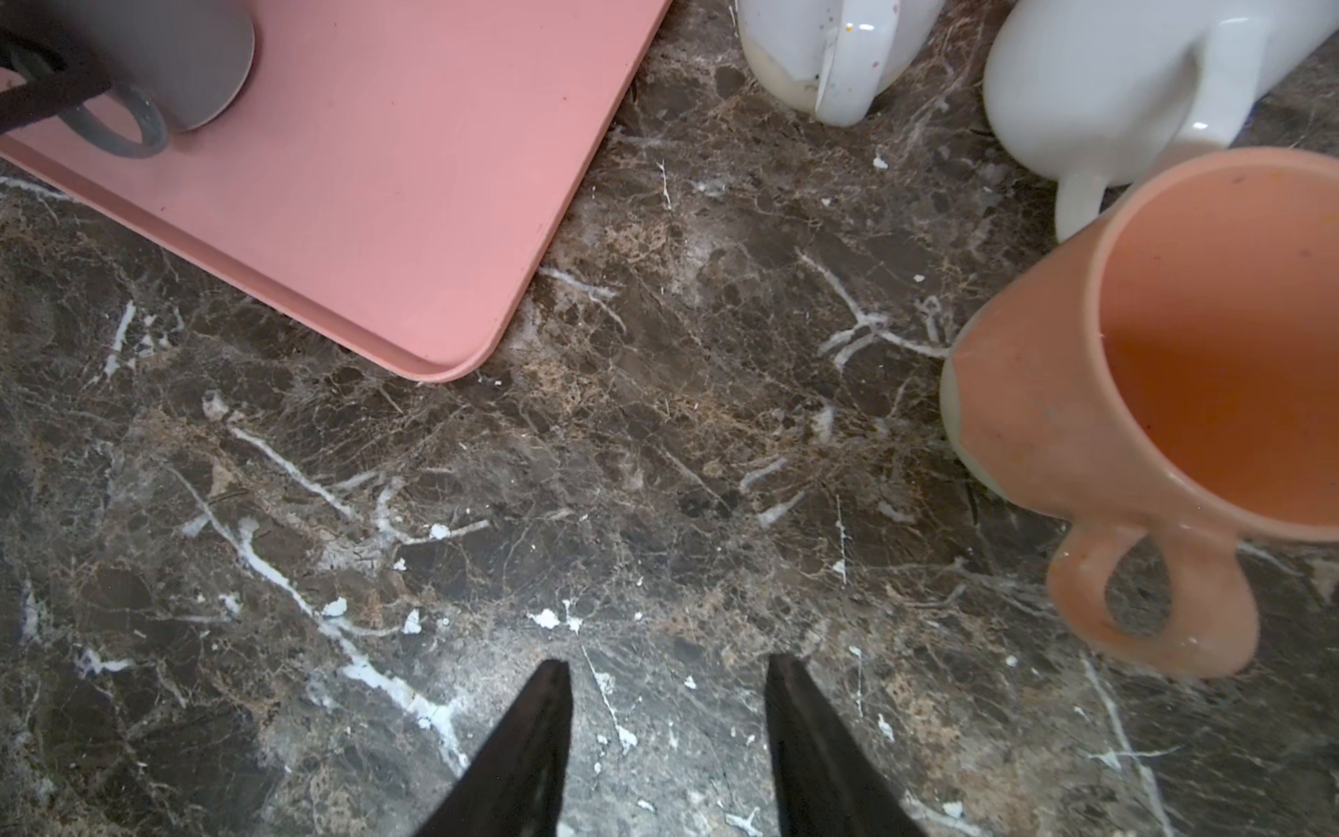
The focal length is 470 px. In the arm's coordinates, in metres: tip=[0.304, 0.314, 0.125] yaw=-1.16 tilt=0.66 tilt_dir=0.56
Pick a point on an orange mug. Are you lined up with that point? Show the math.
Orange mug: at (1192, 298)
Where the gripper would land, going straight down: (694, 588)
Error right in the image ≈ 0.173 m
Error up in the image ≈ 0.097 m
Image right, in the arm's axes = (cos(yaw), sin(yaw)) = (cos(-1.16), sin(-1.16)) = (0.399, -0.917)
Image up, in the arm's axes = (-sin(yaw), cos(yaw)) = (0.917, 0.399)
Move = error right × image right + error up × image up = 0.173 × (0.399, -0.917) + 0.097 × (0.917, 0.399) = (0.158, -0.120) m
Goal = tip + move = (0.304, 0.314) + (0.158, -0.120) = (0.462, 0.194) m
Distance to move = √(0.158² + (-0.120)²) = 0.198 m
Lined up (within 0.02 m)? 0.198 ≥ 0.02, so no
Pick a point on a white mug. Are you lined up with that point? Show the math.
White mug: at (1123, 85)
Where the gripper would land, going straight down: (694, 588)
Error right in the image ≈ 0.158 m
Error up in the image ≈ 0.170 m
Image right, in the arm's axes = (cos(yaw), sin(yaw)) = (cos(-1.16), sin(-1.16)) = (0.399, -0.917)
Image up, in the arm's axes = (-sin(yaw), cos(yaw)) = (0.917, 0.399)
Move = error right × image right + error up × image up = 0.158 × (0.399, -0.917) + 0.170 × (0.917, 0.399) = (0.219, -0.077) m
Goal = tip + move = (0.304, 0.314) + (0.219, -0.077) = (0.523, 0.237) m
Distance to move = √(0.219² + (-0.077)²) = 0.232 m
Lined up (within 0.02 m)? 0.232 ≥ 0.02, so no
